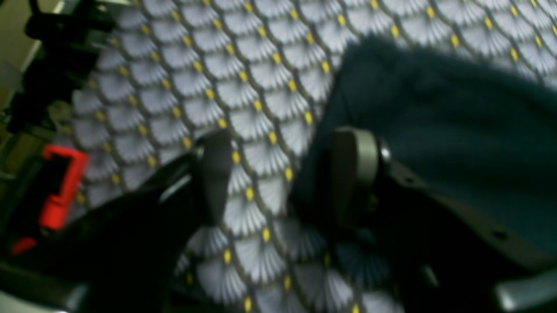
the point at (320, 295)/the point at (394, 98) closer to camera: point at (320, 295)
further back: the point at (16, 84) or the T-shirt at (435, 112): point at (16, 84)
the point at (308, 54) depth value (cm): 17.5
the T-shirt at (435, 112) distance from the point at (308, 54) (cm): 9.6
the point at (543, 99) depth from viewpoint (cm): 14.6
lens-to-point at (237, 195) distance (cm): 15.7
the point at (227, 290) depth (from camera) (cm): 14.3
